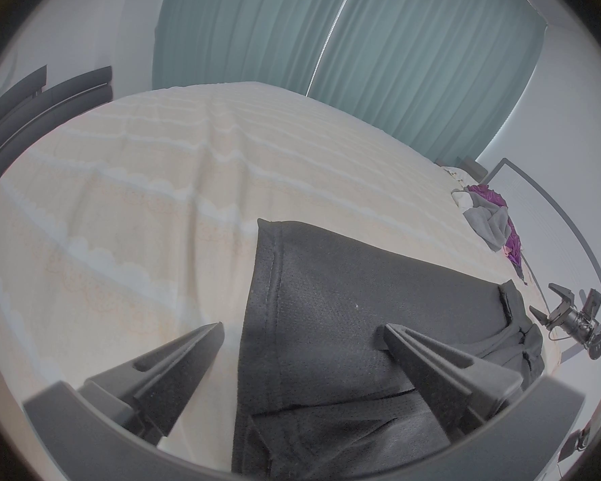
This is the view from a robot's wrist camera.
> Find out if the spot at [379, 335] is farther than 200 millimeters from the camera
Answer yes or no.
No.
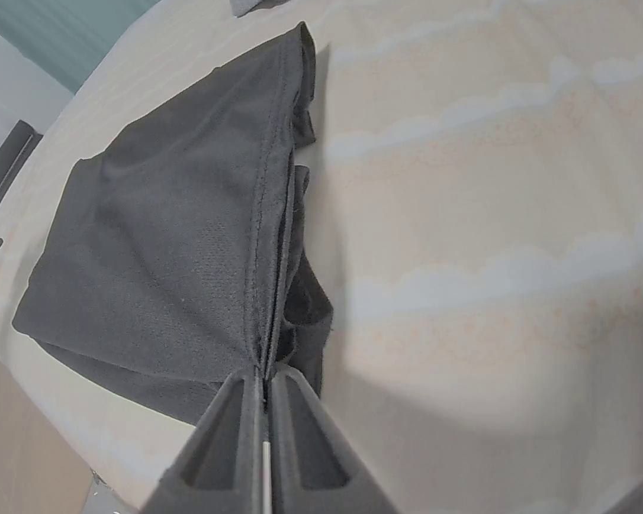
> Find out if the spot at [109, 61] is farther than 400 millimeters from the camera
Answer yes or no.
Yes.
